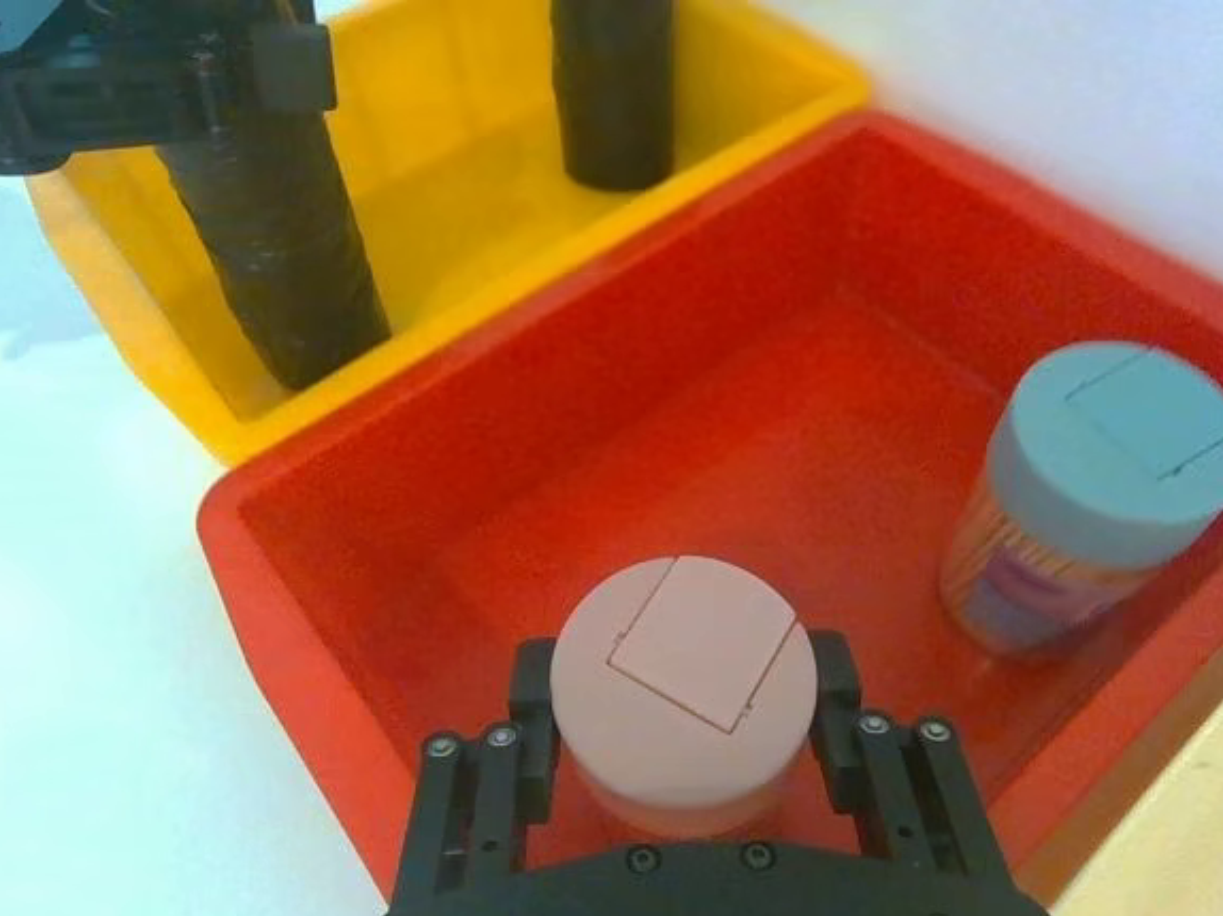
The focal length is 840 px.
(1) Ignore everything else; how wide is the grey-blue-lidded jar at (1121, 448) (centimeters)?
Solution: roughly 4.7 centimeters
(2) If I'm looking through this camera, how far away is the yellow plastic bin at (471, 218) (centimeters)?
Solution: roughly 35.5 centimeters
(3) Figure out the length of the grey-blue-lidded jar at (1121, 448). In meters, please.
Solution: roughly 0.089 meters
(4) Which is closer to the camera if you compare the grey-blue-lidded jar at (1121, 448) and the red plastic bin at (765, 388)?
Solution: the grey-blue-lidded jar
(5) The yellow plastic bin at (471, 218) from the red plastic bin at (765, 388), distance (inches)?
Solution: roughly 6.0 inches
